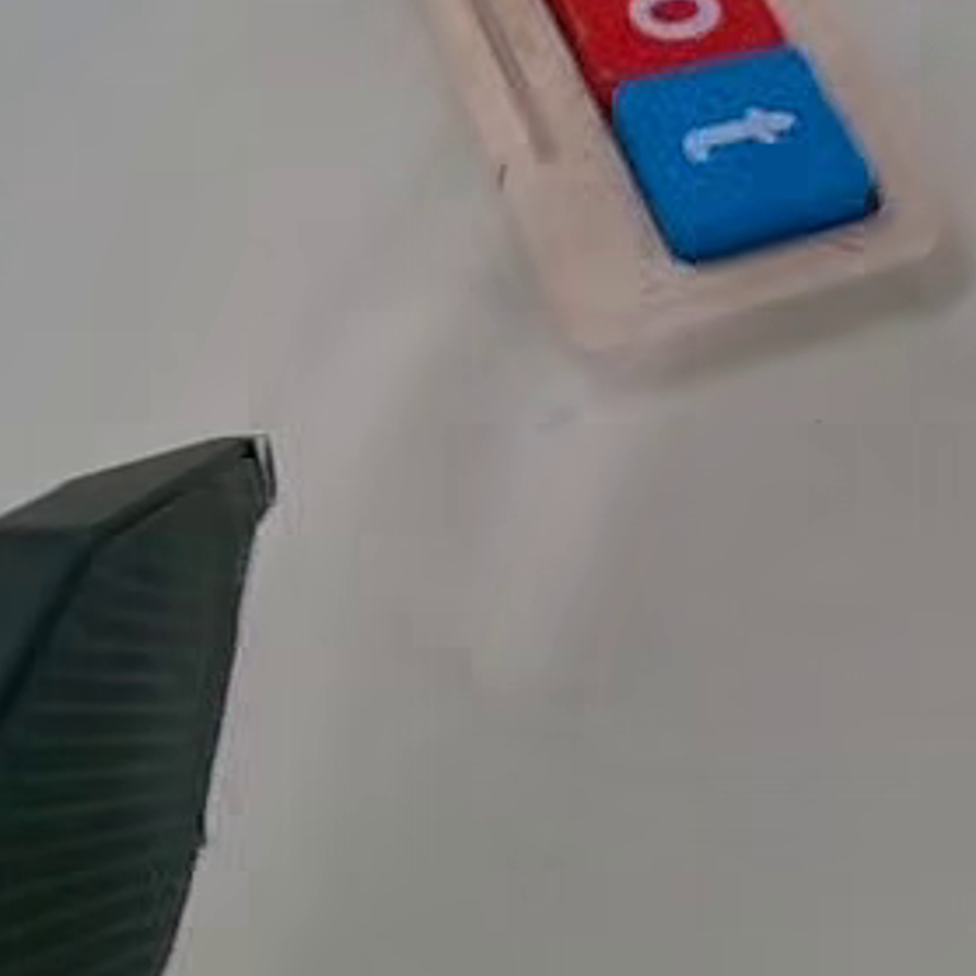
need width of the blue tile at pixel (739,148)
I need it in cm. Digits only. 3.0
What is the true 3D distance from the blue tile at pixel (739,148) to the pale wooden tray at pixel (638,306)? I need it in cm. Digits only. 2.8
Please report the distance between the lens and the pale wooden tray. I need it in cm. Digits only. 18.5
